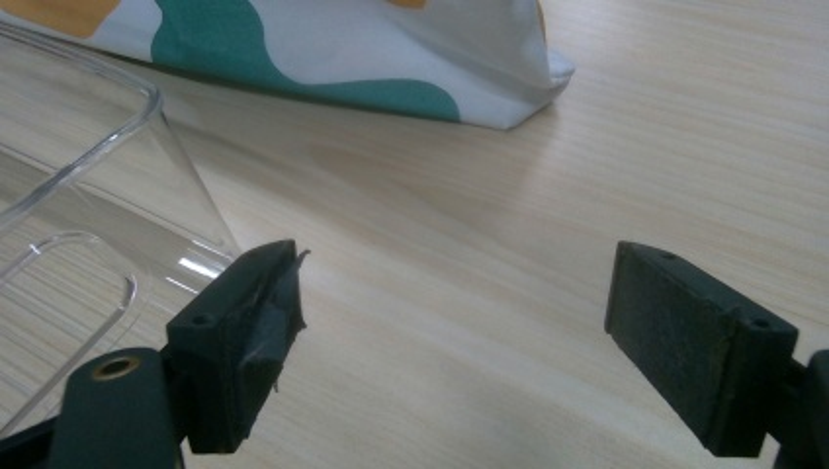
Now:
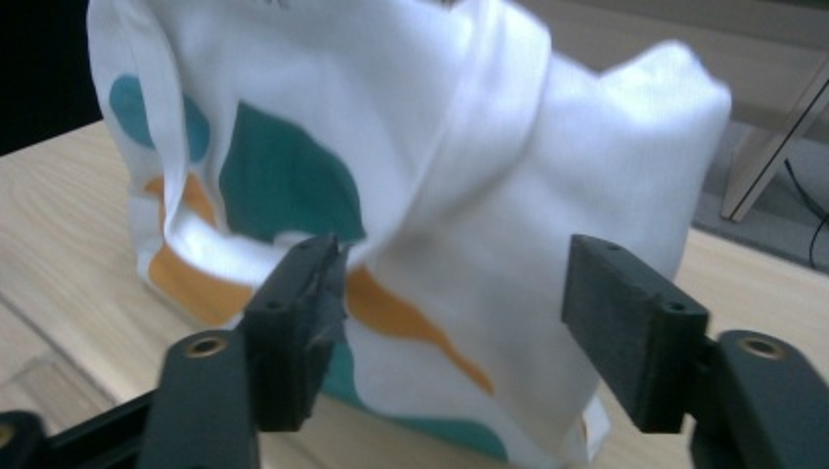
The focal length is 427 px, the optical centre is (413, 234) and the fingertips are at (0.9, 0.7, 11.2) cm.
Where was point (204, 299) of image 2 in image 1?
[67, 7]
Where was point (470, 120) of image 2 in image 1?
out of view
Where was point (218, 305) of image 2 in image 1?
[89, 6]
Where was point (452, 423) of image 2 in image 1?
[390, 83]
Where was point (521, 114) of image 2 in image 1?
out of view
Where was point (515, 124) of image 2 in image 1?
out of view
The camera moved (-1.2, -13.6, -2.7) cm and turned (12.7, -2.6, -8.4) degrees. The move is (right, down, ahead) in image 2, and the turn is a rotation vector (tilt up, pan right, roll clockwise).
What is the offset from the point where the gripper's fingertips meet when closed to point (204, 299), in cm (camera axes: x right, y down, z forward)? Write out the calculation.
Same point in image 1: (67, 7)
Lens distortion: small
Without the rotation = (67, 7) rotated by (-12.7, 2.6, 8.4) degrees = (153, 83)
Parallax in y = 83 - 299 = -216 px
Pixels from centre = 83 - 234 = -151 px
Depth = (focal length * move down - pixels from centre * move ahead) / parallax = (427 * (-13.6) - (-151) * (-2.7)) / (-216) = (-5807.2 - 407.7) / (-216) = -6214.9 / (-216) = 28.8 cm
Right of the camera: about -14.2 cm
Down from the camera: about 4.5 cm
From the fingertips = (right, down, depth) - fingertips = (-14.2, 4.5, 28.8) - (0.9, 0.7, 11.2) = (-15.1, 3.8, 17.6) cm
If I closed now, would that point be between the fingertips? no
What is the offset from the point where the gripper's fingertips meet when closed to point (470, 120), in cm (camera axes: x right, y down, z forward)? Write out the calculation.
Same point in image 1: out of view, so can't triangulate
Estimated depth: about 11.9 cm
Right of the camera = (x - centre x) * depth / focal length = (470 - 413) * 11.9 / 427 = 1.6 cm
Down from the camera = (y - centre y) * depth / focal length = (120 - 234) * 11.9 / 427 = -3.2 cm
From the fingertips = (right, down, depth) - fingertips = (1.6, -3.2, 11.9) - (0.9, 0.7, 11.2) = (0.7, -3.9, 0.7) cm
If I closed now, would that point be between the fingertips? no
